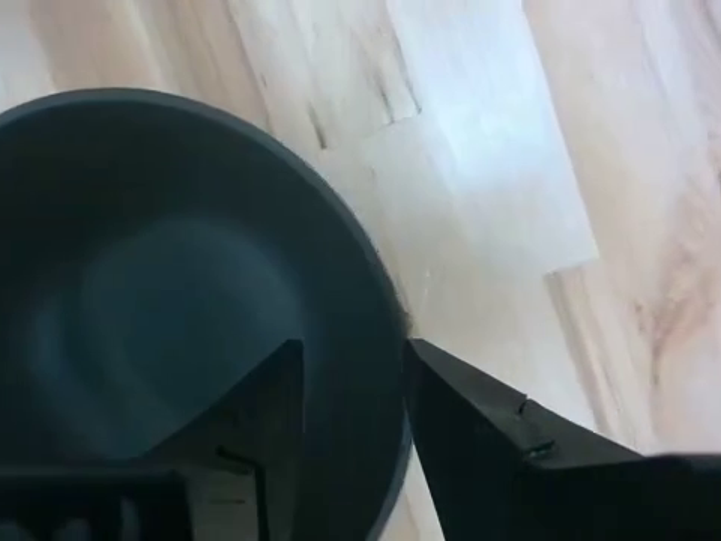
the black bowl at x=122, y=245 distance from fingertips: 117 mm
